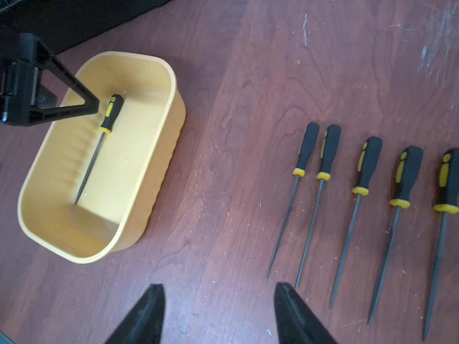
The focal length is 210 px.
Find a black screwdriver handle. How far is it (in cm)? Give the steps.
Location: (454, 160)
Edge pixels: (446, 211), (457, 147)
Size in pixels = sqrt((457 - 446)^2 + (211 - 147)^2) = 65 px
Real size: about 6.1 cm
Depth = focal length * real size / size in pixels = 210 * 6.1 / 65 = 19.7 cm
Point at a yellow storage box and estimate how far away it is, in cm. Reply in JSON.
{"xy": [83, 230], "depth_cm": 29.8}
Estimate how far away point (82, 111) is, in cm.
25.7
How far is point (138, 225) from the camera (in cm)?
25.6
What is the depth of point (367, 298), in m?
0.212
